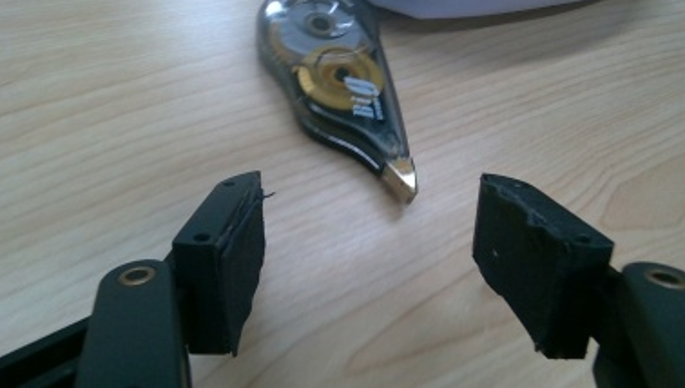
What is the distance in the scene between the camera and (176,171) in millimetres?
127

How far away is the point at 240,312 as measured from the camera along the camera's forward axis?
0.244ft

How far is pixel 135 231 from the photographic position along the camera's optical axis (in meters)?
0.114

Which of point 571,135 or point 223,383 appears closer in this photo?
point 223,383

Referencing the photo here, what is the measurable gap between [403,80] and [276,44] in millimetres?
55

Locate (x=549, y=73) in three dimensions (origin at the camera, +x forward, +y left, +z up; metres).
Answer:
(0.188, -0.098, 0.057)

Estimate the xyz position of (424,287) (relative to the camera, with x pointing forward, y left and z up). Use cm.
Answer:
(12.1, -2.5, -2.9)

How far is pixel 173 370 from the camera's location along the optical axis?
0.150 ft

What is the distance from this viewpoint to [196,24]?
0.163 m

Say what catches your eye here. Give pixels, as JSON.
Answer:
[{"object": "transparent grey correction-tape dispenser", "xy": [337, 78]}]

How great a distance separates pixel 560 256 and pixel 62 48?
17.4cm

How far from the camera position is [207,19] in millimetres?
166

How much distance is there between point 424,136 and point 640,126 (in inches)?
4.20

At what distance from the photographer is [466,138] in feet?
0.514

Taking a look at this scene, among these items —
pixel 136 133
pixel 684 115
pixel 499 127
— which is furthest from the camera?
pixel 684 115

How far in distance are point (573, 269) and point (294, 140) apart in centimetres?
9.8

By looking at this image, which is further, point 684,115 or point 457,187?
point 684,115

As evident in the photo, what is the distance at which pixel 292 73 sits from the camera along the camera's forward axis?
5.71 inches
